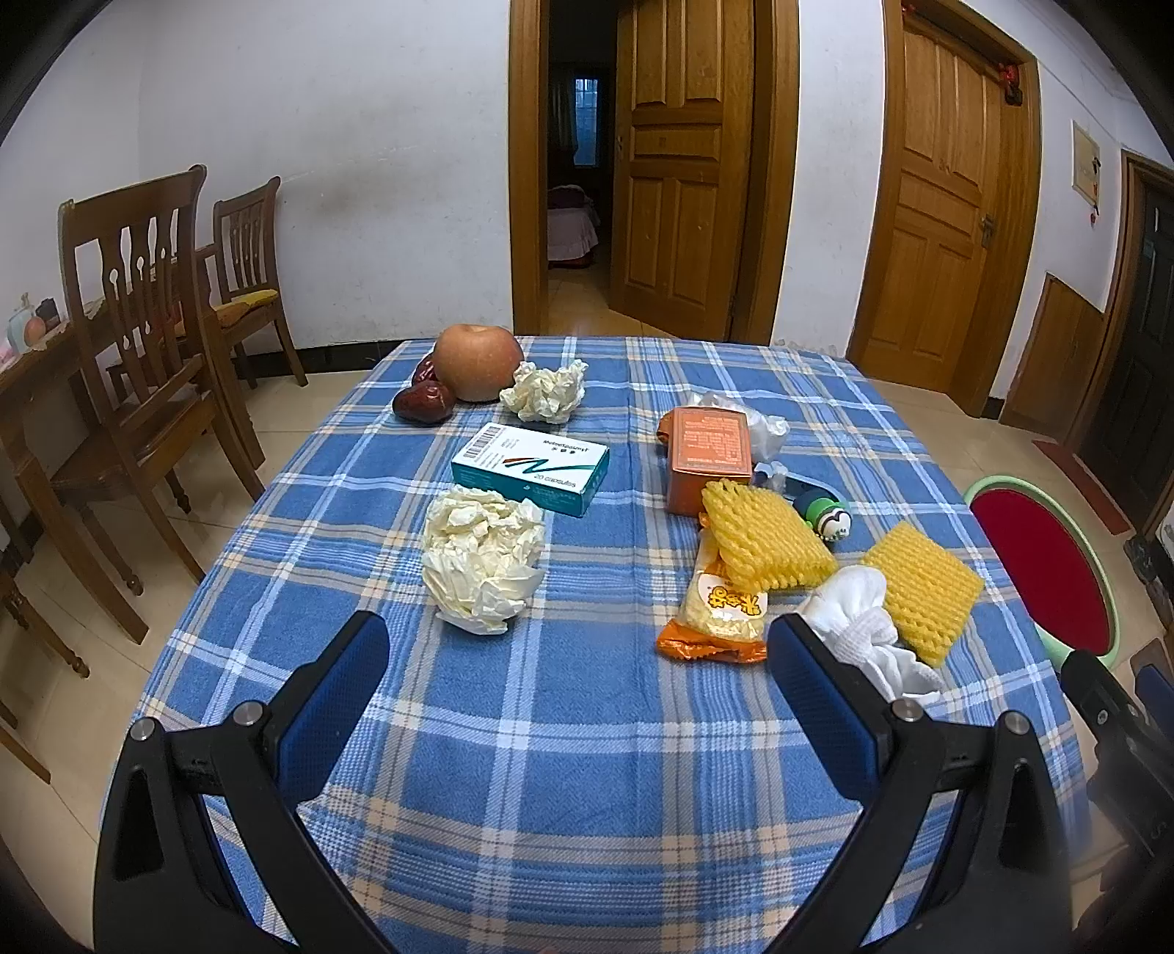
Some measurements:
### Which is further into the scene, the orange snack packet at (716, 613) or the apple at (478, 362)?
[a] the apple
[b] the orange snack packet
a

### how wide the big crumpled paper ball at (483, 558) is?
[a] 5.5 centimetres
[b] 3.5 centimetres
a

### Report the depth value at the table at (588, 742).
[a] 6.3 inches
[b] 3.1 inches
a

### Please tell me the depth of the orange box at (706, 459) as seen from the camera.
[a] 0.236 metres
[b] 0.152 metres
a

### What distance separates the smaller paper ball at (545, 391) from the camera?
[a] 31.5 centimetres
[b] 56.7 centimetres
a

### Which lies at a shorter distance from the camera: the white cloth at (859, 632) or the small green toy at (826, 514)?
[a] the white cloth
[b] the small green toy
a

